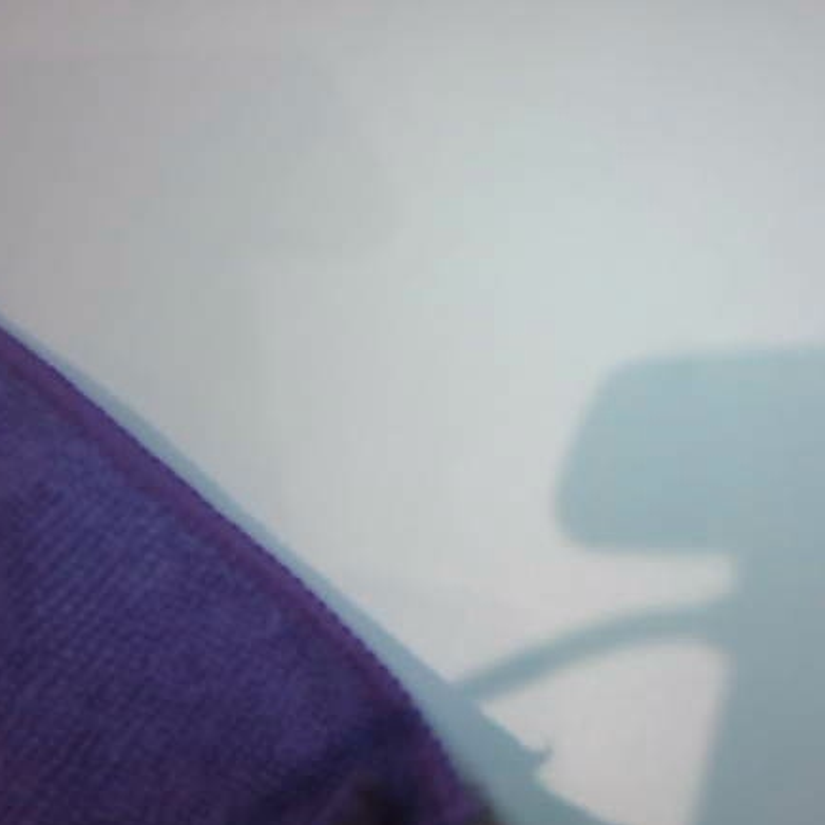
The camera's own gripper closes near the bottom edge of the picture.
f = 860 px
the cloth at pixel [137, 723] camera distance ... 11 centimeters
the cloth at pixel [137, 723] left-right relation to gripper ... Left
